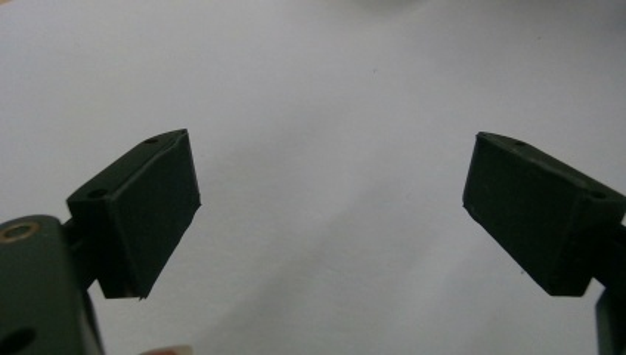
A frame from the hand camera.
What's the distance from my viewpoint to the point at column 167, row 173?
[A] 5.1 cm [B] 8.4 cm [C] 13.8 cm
B

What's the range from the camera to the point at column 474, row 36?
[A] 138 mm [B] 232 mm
B

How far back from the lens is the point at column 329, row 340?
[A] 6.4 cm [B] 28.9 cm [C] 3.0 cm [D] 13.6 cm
D

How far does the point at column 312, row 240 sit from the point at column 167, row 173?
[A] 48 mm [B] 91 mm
B

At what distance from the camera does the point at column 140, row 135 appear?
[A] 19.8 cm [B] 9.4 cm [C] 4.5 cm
A

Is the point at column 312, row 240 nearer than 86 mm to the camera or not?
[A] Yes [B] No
B

